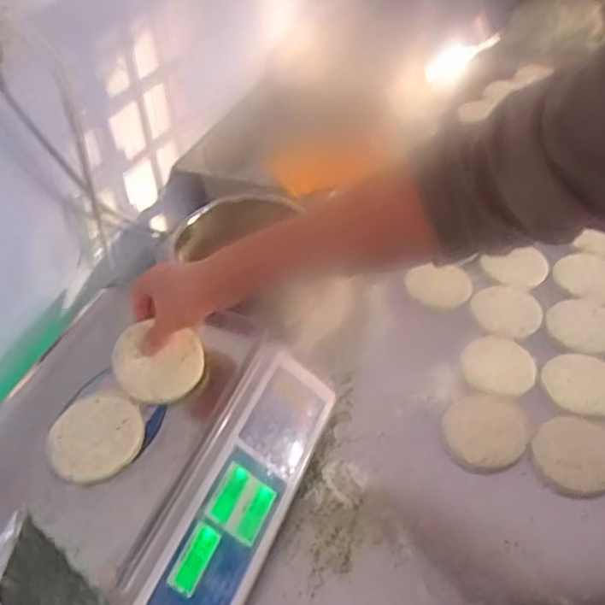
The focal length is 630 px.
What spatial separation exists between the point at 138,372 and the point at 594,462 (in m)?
0.52

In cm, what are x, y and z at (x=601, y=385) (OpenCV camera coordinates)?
(36.9, 10.3, 77.6)

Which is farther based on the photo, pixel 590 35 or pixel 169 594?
pixel 590 35

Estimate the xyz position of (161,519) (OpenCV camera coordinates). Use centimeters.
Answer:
(-13.5, 20.9, 60.3)

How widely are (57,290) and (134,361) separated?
0.20m

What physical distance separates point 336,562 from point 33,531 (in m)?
0.30

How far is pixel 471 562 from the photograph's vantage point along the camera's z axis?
0.66 meters

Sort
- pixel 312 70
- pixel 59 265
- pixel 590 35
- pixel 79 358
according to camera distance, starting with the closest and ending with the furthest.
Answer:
pixel 79 358, pixel 59 265, pixel 312 70, pixel 590 35

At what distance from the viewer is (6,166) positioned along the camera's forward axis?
2.270 ft

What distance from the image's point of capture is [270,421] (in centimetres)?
70.9

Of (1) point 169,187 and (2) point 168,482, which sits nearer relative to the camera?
(2) point 168,482

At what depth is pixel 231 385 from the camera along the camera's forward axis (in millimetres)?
712

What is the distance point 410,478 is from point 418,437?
58 mm

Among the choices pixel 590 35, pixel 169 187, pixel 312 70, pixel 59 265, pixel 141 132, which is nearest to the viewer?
pixel 59 265

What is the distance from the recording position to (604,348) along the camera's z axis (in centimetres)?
83.4

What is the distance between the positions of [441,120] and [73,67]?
86.7cm

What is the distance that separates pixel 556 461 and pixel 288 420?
31.3 cm

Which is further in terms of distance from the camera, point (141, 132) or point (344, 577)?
point (141, 132)

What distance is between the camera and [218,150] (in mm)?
1080

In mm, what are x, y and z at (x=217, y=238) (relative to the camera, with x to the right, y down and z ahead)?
(-121, -91, 896)

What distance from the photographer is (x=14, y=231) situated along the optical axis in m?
0.74

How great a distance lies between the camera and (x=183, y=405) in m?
0.68

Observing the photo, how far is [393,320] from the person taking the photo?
86.1 centimetres
